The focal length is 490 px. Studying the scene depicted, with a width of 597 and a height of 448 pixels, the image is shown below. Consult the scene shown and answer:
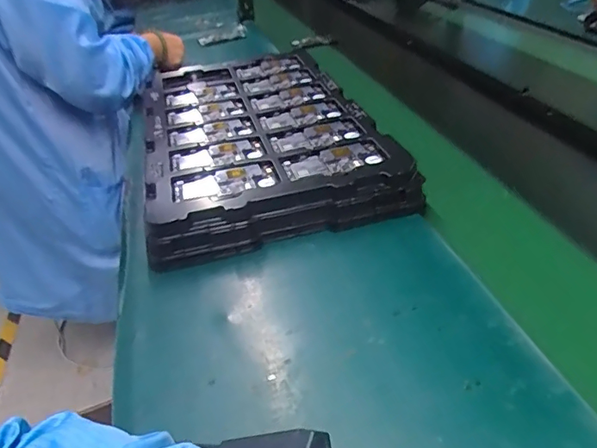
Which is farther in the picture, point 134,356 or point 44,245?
point 44,245

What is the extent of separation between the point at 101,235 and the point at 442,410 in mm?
857

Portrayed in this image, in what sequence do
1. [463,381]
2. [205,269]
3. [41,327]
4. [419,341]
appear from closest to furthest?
[463,381] < [419,341] < [205,269] < [41,327]

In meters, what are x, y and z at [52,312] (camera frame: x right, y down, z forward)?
(-0.574, 0.206, 1.144)

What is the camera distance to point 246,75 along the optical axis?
38.44 inches

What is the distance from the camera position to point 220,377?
42.2 cm

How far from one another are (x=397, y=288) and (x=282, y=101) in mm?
471

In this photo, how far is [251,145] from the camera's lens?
2.295ft

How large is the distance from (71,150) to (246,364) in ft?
2.545

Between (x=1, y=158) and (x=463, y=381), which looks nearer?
(x=463, y=381)

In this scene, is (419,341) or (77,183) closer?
(419,341)

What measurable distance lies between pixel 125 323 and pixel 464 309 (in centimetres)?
33.3

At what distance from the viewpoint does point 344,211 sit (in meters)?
0.579

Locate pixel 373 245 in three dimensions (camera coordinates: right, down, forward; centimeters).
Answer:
(8.3, 2.3, 54.2)

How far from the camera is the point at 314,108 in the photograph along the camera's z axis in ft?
2.606

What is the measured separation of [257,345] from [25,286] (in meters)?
0.893

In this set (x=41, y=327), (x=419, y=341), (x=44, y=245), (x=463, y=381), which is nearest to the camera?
(x=463, y=381)

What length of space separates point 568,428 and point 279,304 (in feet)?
0.868

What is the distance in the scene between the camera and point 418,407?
0.378 meters

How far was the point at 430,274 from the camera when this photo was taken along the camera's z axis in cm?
49.0

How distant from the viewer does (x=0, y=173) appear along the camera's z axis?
101.2 cm

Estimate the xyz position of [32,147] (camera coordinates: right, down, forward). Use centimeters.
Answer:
(-51.9, -14.9, 95.5)

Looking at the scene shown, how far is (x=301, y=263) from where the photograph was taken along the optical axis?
0.538 meters
